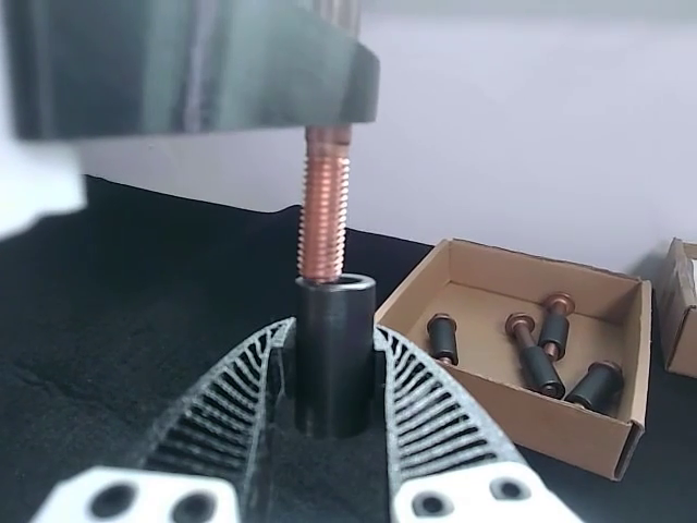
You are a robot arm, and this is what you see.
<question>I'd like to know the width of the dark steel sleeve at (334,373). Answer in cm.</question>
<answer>About 2 cm, judging by the image.</answer>
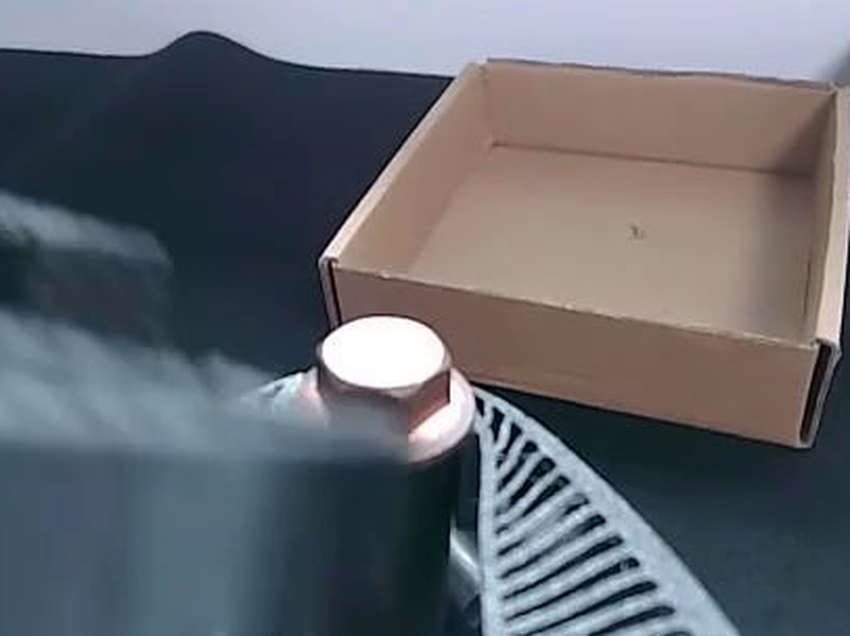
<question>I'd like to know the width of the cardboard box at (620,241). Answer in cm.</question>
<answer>About 15 cm, judging by the image.</answer>
